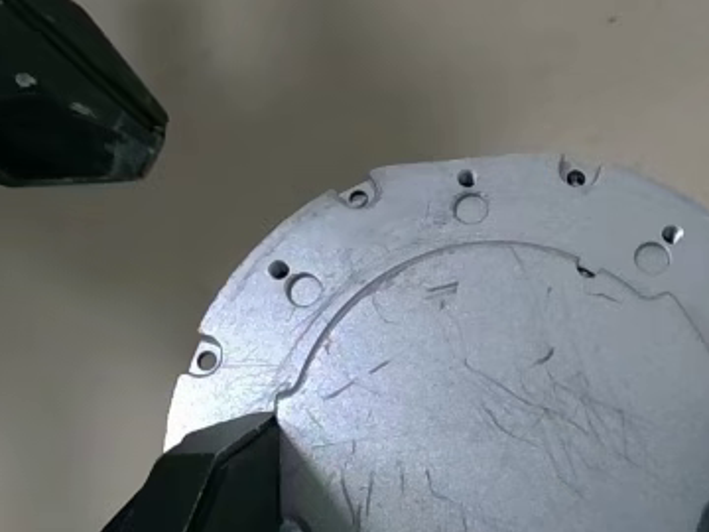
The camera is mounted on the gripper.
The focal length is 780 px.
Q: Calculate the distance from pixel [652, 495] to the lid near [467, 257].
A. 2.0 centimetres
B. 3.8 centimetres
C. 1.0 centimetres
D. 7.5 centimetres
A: B
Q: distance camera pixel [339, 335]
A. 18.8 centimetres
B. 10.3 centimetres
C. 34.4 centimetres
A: B
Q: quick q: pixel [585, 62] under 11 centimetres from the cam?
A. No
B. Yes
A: A
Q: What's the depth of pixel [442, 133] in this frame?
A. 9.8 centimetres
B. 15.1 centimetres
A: B
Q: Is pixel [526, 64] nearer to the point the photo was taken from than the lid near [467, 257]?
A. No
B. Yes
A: A
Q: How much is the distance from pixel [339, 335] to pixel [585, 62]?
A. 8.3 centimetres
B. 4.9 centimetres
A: A
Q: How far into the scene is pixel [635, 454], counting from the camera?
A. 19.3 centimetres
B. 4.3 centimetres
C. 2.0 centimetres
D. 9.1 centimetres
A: D
